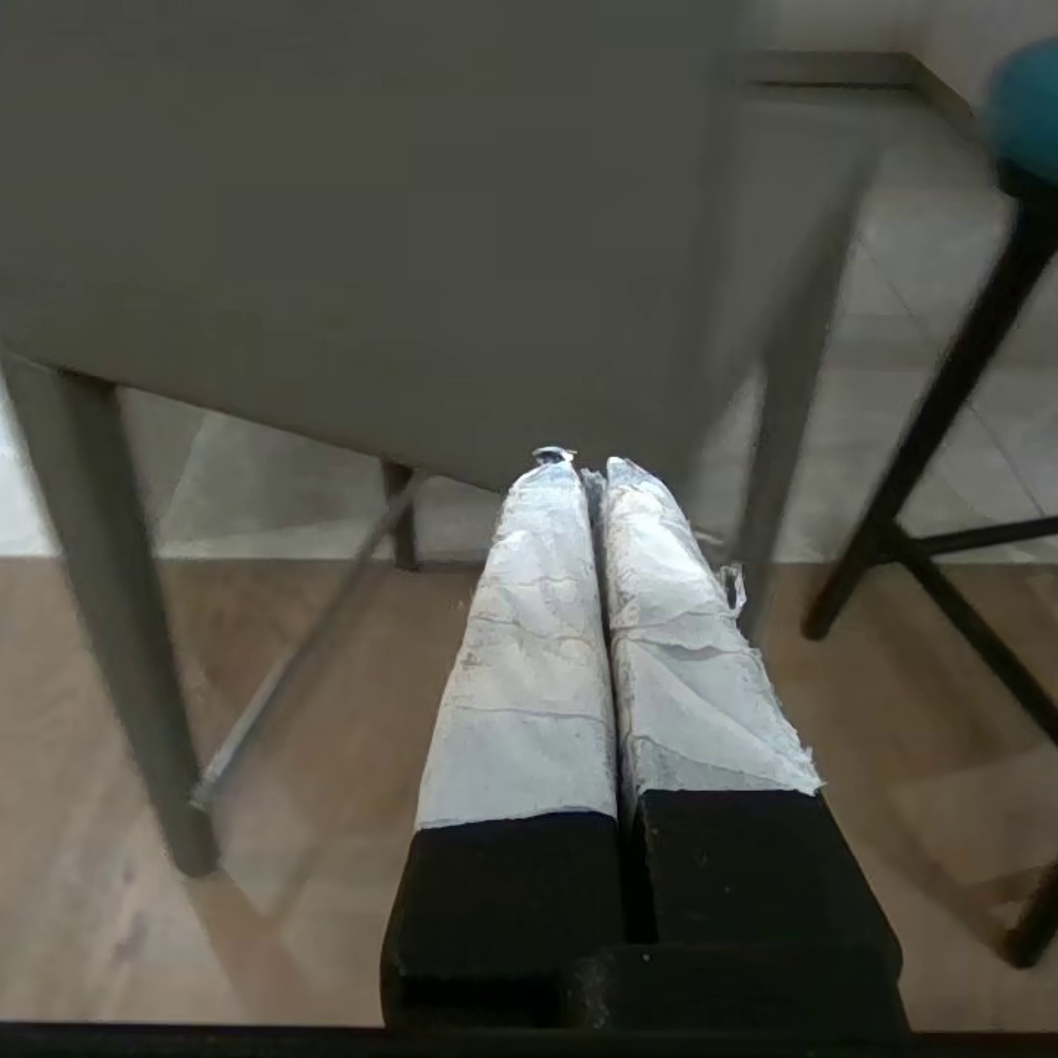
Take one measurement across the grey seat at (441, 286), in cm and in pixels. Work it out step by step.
True span ≈ 51.2 cm
Edges: (25, 440), (843, 138)
Apparent span = √((843 - 25)² + (440 - 138)²) = 872 px
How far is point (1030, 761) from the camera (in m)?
0.933
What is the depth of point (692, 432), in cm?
34.8
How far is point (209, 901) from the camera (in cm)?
81.8
